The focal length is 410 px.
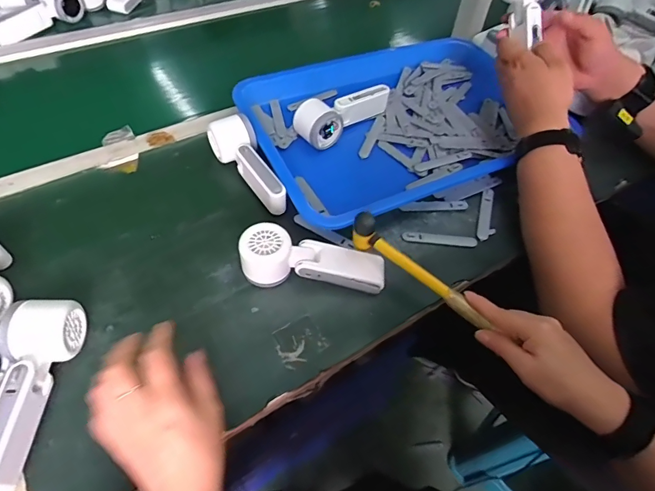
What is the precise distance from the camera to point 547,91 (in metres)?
0.532

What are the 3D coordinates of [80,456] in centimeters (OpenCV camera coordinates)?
(-21.9, 18.7, 36.7)

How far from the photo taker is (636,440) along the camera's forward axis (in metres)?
0.353

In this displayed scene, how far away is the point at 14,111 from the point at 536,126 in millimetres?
968

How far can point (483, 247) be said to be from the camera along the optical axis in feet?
1.765

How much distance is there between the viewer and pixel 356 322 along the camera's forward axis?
46.1cm

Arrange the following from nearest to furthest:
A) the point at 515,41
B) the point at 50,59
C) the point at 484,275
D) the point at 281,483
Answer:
1. the point at 484,275
2. the point at 515,41
3. the point at 50,59
4. the point at 281,483

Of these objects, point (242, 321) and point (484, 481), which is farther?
point (484, 481)

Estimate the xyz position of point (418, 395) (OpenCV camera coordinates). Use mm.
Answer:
(237, 393, 1082)

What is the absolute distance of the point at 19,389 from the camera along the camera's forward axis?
357mm

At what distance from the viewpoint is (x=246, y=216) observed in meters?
0.544

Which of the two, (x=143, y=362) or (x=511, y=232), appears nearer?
(x=143, y=362)

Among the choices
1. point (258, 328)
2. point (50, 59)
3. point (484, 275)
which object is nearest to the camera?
point (258, 328)

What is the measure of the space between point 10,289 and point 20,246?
0.253 feet

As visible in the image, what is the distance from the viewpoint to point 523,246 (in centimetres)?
52.7

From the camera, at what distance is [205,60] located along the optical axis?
165.6 centimetres

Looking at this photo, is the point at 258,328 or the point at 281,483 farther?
the point at 281,483

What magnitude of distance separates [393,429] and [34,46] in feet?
3.675

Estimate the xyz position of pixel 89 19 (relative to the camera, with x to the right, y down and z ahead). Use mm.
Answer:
(-483, -459, 838)

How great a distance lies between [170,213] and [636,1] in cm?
104.0

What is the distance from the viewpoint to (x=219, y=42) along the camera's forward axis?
5.243 feet

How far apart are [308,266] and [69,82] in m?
0.763

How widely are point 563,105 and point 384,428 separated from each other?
0.799 meters
